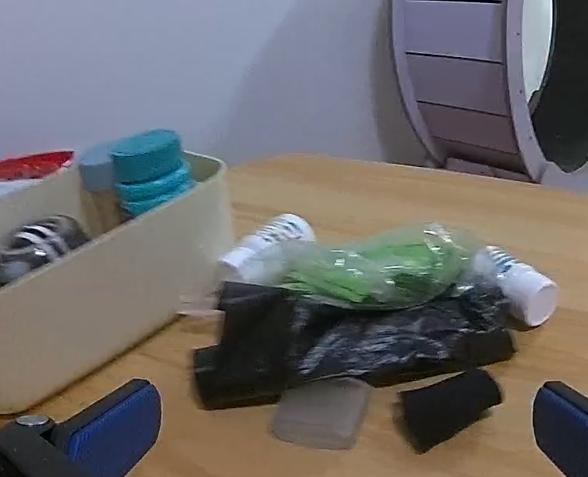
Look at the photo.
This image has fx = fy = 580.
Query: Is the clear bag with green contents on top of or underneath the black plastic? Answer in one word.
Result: Top
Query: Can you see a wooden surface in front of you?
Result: Yes, there is a light wooden surface in front of me.
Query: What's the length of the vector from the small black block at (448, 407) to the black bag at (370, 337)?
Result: Roughly 4.9 cm
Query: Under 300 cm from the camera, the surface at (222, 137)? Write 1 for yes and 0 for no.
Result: 1
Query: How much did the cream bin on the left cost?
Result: I can't tell the cost of the cream bin from a photo.
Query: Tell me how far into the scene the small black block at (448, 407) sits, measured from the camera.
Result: Roughly 22.4 cm
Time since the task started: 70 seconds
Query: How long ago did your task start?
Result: 70 seconds ago
